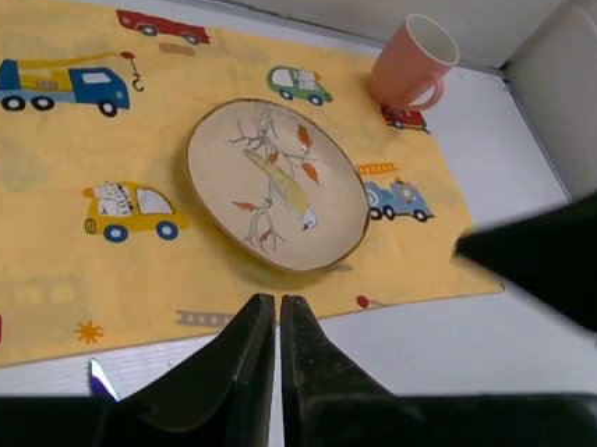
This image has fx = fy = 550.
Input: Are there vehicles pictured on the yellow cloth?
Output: Yes, there are.
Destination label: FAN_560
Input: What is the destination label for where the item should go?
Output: The destination label is FAN_560.
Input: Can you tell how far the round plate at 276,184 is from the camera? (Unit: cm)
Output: 55.0
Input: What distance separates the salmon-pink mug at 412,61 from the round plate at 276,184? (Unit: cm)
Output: 24.7
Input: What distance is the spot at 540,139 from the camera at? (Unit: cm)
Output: 91.4
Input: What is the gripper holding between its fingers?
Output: The gripper doesn't appear to be holding anything.
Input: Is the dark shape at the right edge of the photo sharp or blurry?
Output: The dark shape at the right edge is blurry.
